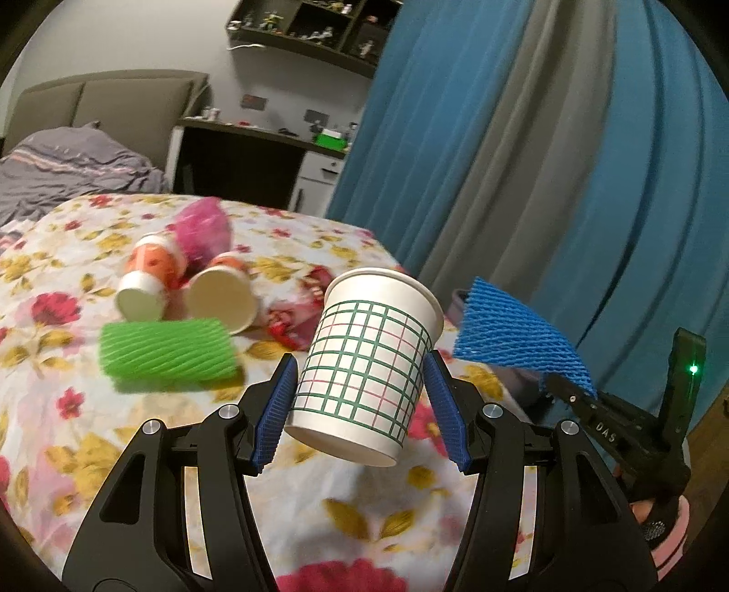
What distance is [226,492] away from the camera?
45mm

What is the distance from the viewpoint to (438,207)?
0.70m

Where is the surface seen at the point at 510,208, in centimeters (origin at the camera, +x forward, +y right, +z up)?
(55.6, 34.6, 18.9)

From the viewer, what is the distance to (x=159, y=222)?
1.286 ft

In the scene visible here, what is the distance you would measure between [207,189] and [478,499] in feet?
5.93

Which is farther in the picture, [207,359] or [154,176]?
[154,176]

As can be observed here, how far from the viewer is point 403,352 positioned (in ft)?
0.35

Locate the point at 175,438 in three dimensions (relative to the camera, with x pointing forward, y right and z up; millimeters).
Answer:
(64, -59, -47)

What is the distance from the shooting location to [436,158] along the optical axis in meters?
0.74

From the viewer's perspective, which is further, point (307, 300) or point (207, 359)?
point (307, 300)

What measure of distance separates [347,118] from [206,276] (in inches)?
77.71

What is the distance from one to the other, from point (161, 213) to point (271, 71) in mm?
1638

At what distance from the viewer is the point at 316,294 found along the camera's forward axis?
0.883 ft

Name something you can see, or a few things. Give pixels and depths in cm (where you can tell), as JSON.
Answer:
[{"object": "crumpled red-and-white wrapper", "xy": [300, 314], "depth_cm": 26.7}, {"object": "pink plastic bag", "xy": [205, 228], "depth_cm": 29.1}, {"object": "green foam net sleeve", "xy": [168, 353]}]

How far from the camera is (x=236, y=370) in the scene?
22.8 centimetres

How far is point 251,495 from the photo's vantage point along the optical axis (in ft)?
0.45

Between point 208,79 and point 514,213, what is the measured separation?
1.93 m
